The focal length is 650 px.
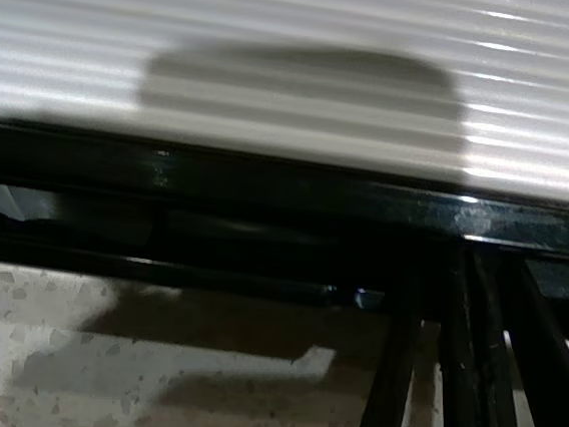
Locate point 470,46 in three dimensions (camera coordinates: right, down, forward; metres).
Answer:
(0.032, -0.028, 0.110)

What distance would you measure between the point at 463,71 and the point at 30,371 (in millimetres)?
122

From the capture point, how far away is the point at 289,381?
0.16 meters

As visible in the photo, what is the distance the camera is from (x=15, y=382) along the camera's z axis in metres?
0.17

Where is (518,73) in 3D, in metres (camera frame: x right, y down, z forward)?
(0.040, -0.024, 0.108)

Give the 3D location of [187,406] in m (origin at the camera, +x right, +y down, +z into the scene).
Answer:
(-0.023, 0.047, 0.160)

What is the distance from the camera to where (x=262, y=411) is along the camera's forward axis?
0.16m

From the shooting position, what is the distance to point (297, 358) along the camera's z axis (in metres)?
0.16

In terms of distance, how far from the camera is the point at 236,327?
16.0 centimetres

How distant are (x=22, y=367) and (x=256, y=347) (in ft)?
0.18

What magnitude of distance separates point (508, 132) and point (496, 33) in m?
0.02

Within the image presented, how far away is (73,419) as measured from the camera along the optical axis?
6.38 inches

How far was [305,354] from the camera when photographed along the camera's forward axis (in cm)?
15.8

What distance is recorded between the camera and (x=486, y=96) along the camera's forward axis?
108 mm

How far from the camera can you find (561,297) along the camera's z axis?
0.391ft
